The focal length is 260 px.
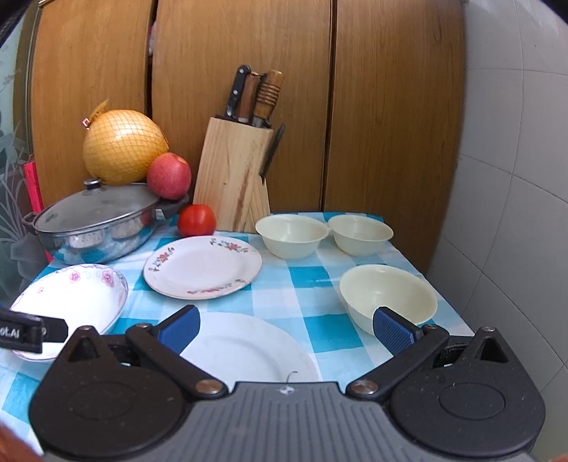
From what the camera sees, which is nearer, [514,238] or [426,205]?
[514,238]

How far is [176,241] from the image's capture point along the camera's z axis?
1.383 ft

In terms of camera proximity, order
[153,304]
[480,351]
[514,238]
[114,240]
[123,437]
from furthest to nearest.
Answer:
[514,238] > [114,240] > [153,304] > [480,351] > [123,437]

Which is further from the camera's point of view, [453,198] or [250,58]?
[453,198]

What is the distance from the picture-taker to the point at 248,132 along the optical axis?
1.380 feet

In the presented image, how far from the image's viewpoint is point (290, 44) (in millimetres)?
421

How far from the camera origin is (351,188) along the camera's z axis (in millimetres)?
589

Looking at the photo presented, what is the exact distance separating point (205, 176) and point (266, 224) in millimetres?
147

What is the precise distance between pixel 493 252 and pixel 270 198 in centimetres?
54.5

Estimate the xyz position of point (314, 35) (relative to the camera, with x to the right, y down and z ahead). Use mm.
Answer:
(57, -437, 415)

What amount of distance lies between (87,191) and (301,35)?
0.516 m

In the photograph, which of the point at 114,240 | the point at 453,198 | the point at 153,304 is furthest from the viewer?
the point at 453,198

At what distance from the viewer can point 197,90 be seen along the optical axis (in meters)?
0.442

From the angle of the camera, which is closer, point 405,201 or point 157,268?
point 157,268

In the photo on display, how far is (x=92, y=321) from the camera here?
24.3 centimetres

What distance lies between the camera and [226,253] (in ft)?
1.355

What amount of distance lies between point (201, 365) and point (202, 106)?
470mm

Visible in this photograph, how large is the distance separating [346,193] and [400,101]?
0.850ft

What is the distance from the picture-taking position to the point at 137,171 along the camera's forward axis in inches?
16.03

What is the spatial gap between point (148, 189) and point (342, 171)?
406mm

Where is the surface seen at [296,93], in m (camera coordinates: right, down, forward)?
(0.020, -0.314, 0.478)

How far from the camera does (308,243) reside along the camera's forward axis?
38.8cm

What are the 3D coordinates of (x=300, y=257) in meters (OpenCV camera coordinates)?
(0.021, 0.016, 0.416)
